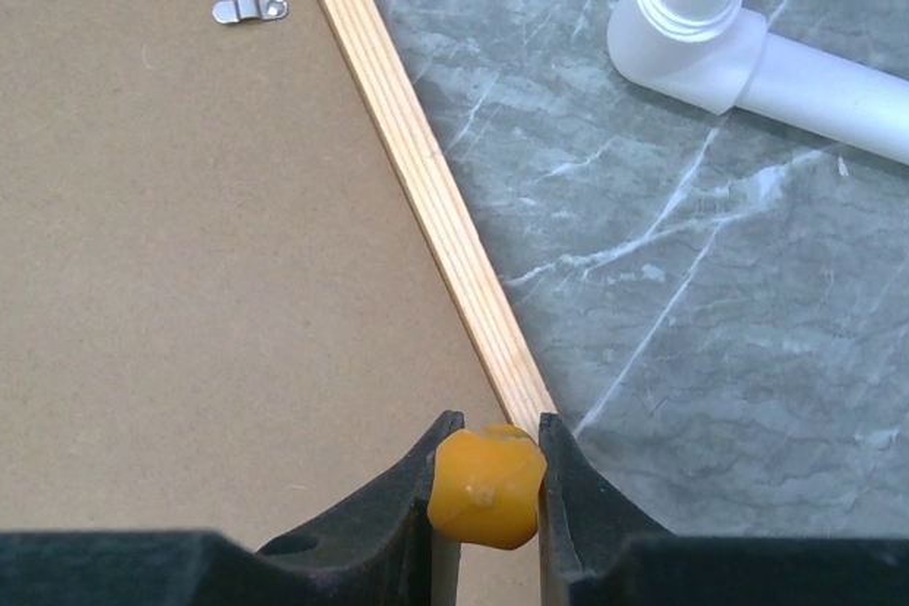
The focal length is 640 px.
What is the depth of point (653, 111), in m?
0.232
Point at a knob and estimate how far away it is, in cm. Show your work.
Pixel: (485, 486)
Endpoints: (433, 476), (539, 492)
Size in pixels = √((539 - 433)² + (492 - 476)²) = 107 px
Real size ≈ 1.6 cm
Distance from the camera = focal length × real size / size in pixels = 640 × 1.6 / 107 = 9.6 cm
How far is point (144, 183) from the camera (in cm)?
20.6
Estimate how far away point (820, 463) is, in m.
0.233
